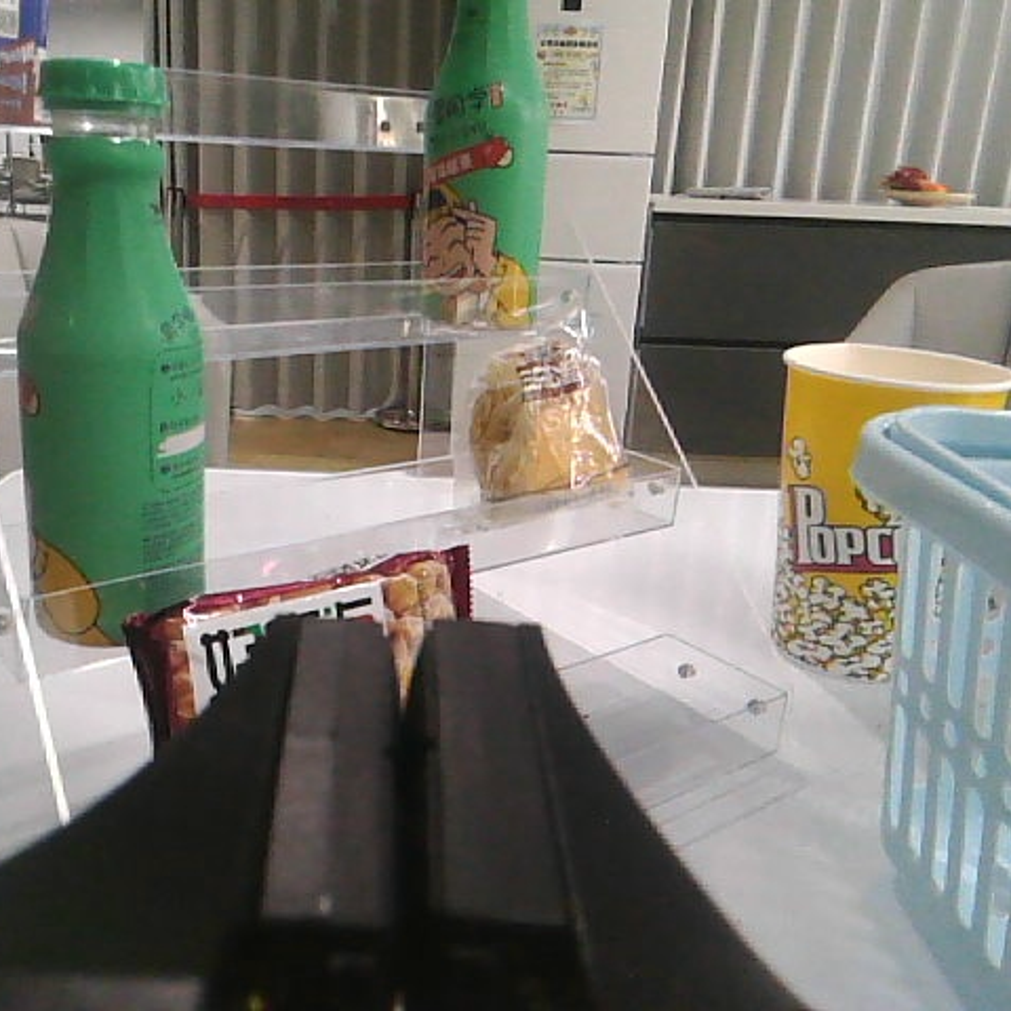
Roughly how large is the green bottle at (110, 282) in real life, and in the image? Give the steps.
Physical span ≈ 20.2 cm
Edge pixels: (110, 62), (110, 643)
Apparent span = 643 - 62 = 581 px
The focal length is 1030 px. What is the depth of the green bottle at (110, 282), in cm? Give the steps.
Depth = focal length · physical span / apparent span = 1030 · 20.2 / 581 = 35.8 cm
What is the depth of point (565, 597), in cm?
71.0
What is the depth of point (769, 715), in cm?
55.7
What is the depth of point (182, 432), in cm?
37.9
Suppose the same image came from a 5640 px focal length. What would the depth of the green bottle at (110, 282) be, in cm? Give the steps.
Depth = focal length · physical span / apparent span = 5640 · 20.2 / 581 = 196.1 cm
